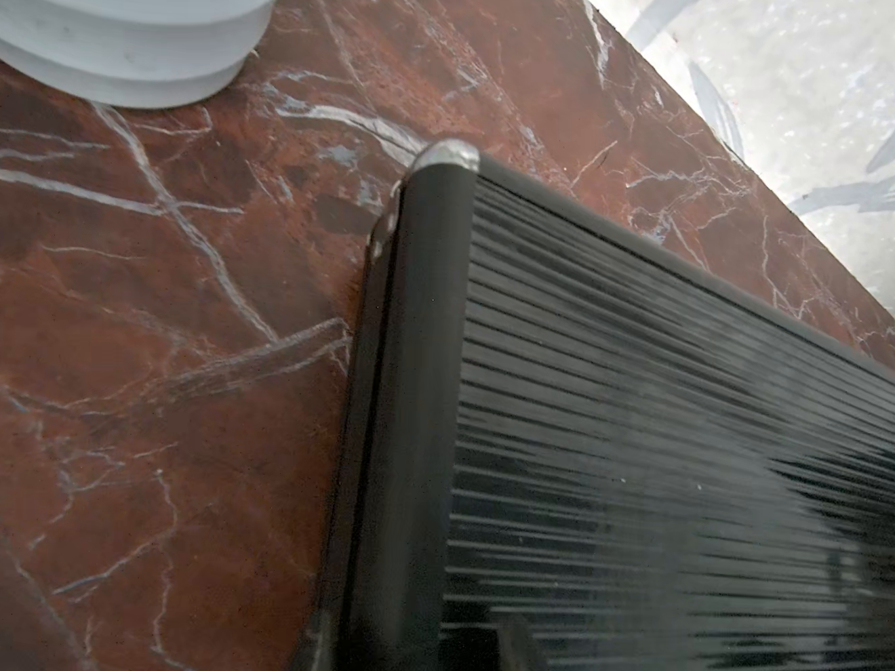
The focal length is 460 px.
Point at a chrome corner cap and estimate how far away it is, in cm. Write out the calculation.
Location: (451, 151)
Opposite edges: (416, 156), (479, 154)
Apparent size = sqrt((479 - 416)^2 + (156 - 154)^2) = 63 px
True size ≈ 1.7 cm
Distance from the camera = focal length * true size / apparent size = 460 * 1.7 / 63 = 12.4 cm
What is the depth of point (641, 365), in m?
0.14
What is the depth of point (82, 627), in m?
0.11
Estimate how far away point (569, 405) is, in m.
0.12
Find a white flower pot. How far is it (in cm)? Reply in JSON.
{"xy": [125, 41], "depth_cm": 11.6}
